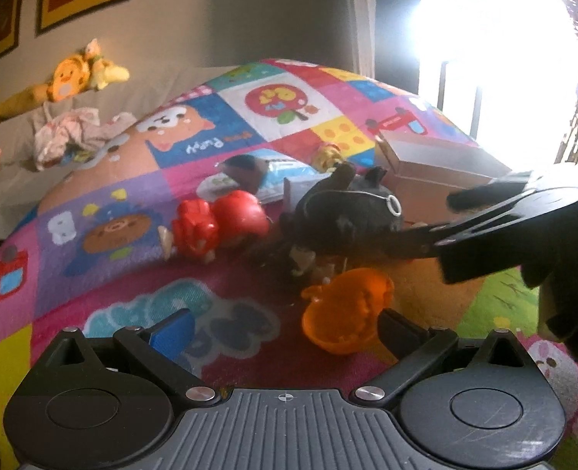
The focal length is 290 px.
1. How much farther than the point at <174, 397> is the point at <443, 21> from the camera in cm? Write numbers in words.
two hundred four centimetres
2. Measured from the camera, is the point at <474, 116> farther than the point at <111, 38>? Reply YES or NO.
YES
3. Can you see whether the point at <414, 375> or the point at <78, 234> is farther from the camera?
the point at <78, 234>
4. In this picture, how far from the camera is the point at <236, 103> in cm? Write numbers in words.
fifty-three centimetres
